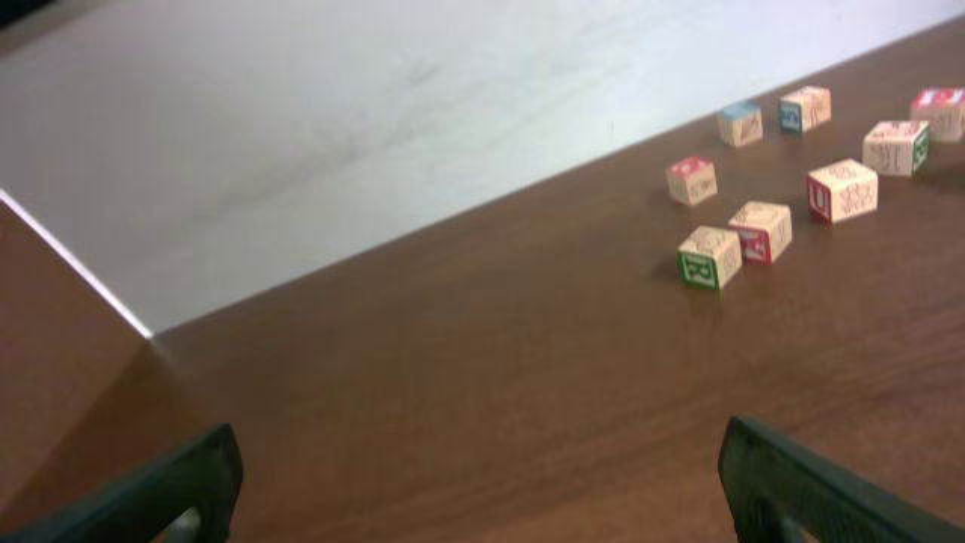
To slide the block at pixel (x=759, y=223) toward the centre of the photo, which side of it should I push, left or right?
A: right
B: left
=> A: right
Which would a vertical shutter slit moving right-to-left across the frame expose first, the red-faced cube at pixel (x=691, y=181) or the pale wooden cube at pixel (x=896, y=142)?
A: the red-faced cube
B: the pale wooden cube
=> B: the pale wooden cube
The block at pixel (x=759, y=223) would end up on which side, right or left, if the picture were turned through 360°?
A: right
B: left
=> A: right
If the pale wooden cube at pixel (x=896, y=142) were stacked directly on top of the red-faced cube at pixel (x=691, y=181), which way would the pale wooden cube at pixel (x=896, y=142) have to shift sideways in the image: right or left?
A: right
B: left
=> B: left
